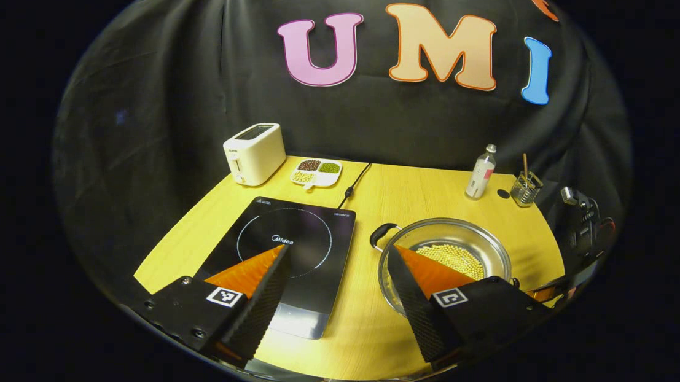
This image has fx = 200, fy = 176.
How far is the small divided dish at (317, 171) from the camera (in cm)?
69.8
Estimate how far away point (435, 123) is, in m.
0.58
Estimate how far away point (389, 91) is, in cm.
56.6
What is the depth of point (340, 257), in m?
0.33
